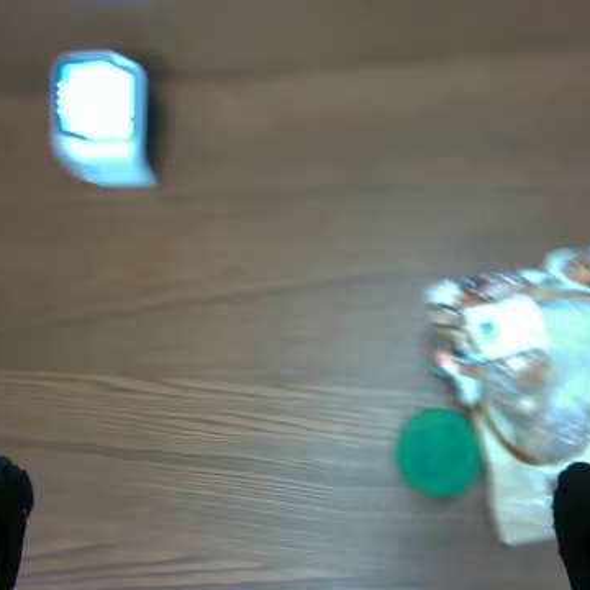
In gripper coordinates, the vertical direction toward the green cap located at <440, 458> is down.
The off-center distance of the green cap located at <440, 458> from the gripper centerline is 4.1 inches to the right.
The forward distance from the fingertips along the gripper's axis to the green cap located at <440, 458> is 9.6 inches.
